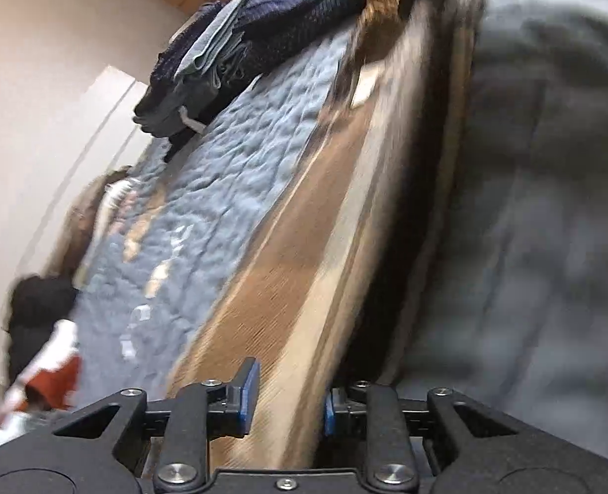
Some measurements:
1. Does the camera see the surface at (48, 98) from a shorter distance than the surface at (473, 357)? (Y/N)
N.
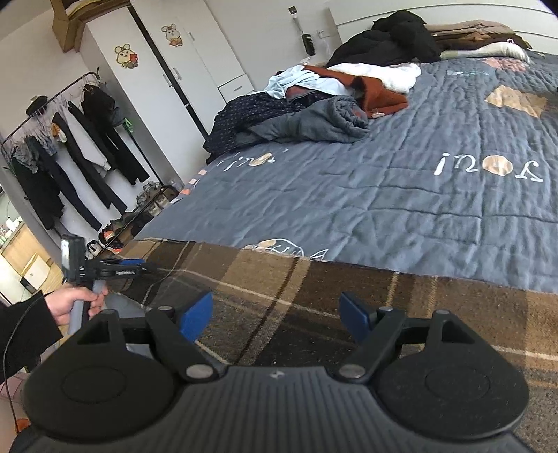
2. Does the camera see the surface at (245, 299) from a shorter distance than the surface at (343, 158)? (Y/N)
Y.
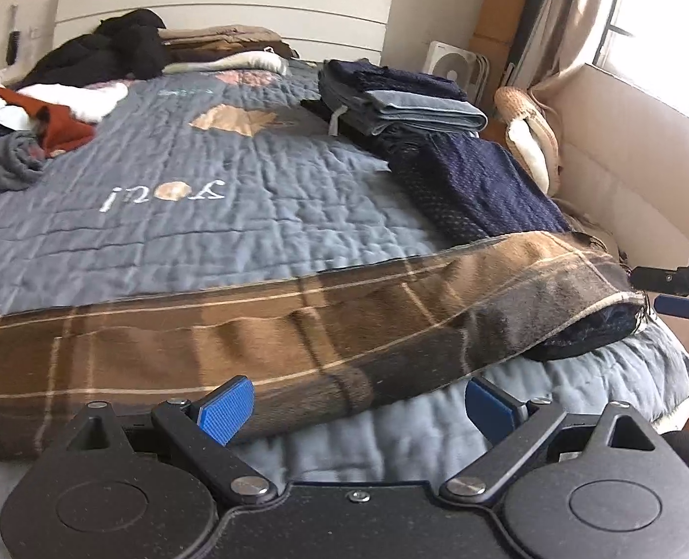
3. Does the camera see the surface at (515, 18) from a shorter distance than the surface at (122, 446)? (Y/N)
N.
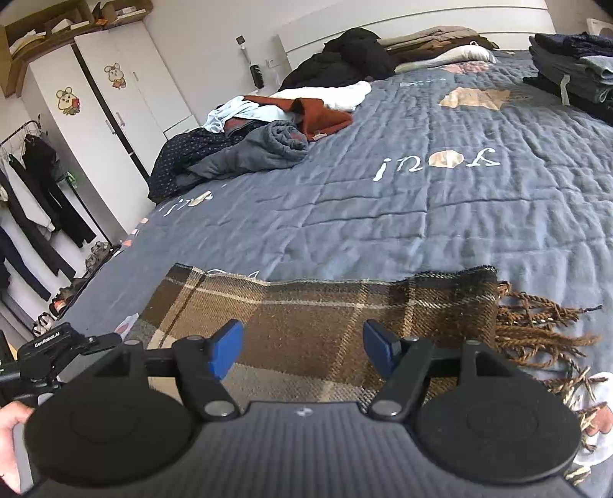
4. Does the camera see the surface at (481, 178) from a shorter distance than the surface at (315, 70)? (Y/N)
Y.
